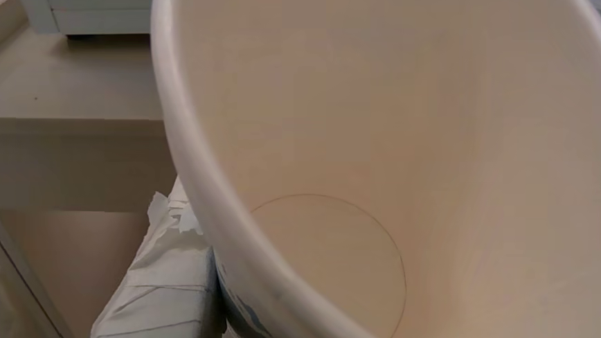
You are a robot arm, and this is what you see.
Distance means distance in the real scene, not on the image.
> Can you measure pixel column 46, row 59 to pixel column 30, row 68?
It comes to 1.6 centimeters.
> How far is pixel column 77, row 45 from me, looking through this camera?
About 40.0 centimeters.
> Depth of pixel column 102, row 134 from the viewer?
Roughly 32.0 centimeters.
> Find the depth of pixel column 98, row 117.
Somewhere near 31.4 centimeters.
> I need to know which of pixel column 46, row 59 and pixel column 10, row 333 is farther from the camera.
It's pixel column 10, row 333.
